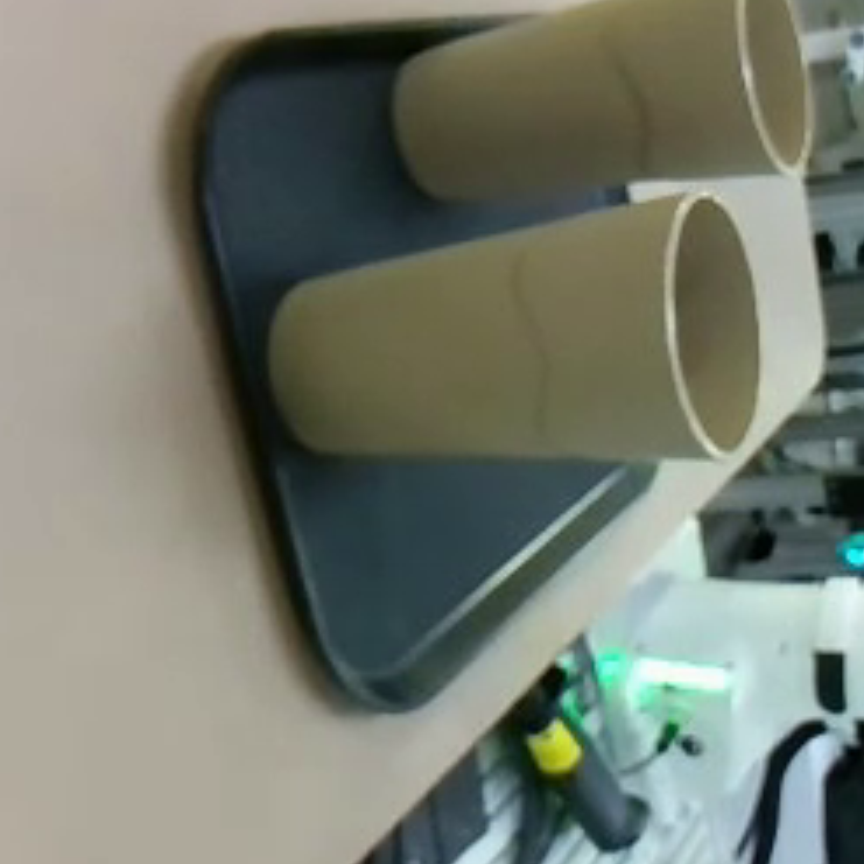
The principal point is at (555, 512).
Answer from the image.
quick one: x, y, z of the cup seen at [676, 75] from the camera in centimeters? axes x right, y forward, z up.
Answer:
4.6, 44.2, 15.8
